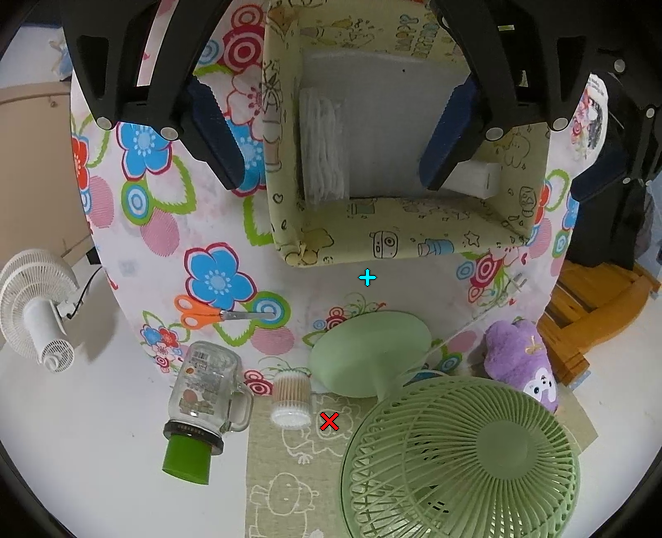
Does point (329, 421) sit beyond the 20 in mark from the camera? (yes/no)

No

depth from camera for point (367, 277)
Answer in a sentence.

The distance from the camera to point (367, 277) is 10.9 in.

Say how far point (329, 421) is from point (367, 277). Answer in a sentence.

The distance of point (329, 421) from point (367, 277) is about 9.7 in.

